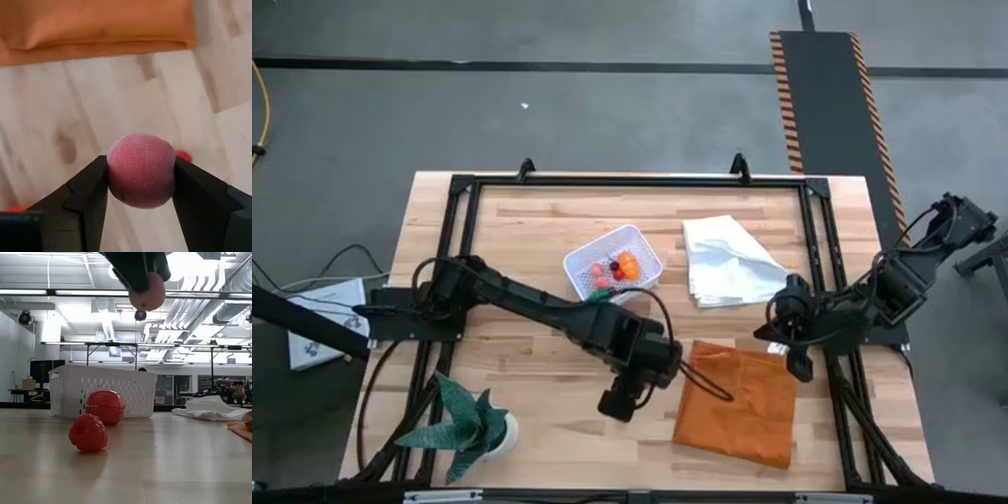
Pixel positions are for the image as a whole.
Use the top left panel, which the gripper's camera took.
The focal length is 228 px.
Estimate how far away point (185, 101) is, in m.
0.235
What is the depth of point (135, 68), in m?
0.230
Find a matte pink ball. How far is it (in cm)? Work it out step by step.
Position in the image: (141, 171)
Edge pixels: (141, 134), (141, 208)
Size in pixels = 208 − 134 = 74 px
Actual size ≈ 3.1 cm
Distance = focal length × actual size / size in pixels = 228 × 3.1 / 74 = 9.6 cm
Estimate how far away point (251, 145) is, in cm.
24.3
